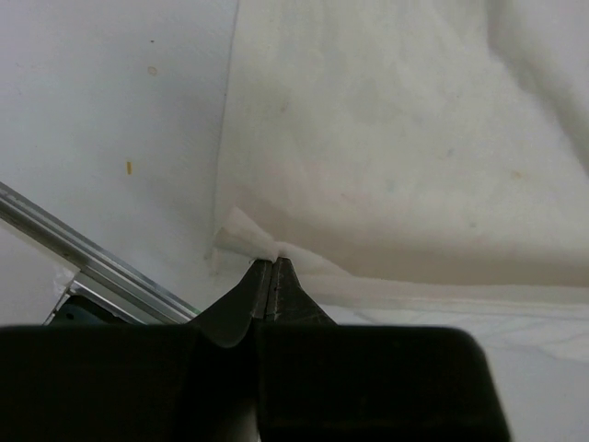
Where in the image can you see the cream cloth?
(x=386, y=138)
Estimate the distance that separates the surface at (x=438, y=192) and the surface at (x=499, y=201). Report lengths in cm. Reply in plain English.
The segment joining the surface at (x=438, y=192) and the surface at (x=499, y=201) has a length of 3.6 cm.
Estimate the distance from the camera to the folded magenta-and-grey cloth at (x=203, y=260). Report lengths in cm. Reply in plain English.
I don't see any folded magenta-and-grey cloth in this image.
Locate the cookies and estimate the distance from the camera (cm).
This photo doesn't show any cookies.
